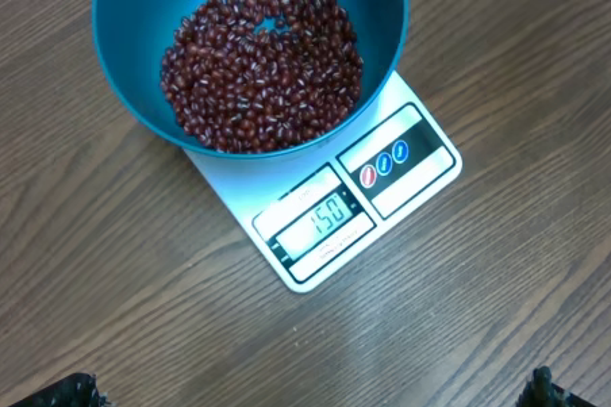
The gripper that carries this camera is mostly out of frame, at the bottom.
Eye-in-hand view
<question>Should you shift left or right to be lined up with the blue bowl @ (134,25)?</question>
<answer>Left</answer>
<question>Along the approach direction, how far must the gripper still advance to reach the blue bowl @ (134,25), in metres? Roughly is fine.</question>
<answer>0.22 m</answer>
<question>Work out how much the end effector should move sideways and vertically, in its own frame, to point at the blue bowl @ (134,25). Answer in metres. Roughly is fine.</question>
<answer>Left 0.11 m, up 0.08 m</answer>
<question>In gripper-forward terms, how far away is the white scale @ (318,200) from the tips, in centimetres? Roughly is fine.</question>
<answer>21 cm</answer>
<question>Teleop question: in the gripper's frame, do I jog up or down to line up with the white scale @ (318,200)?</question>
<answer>Down</answer>
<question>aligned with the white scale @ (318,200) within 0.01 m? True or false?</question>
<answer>False</answer>
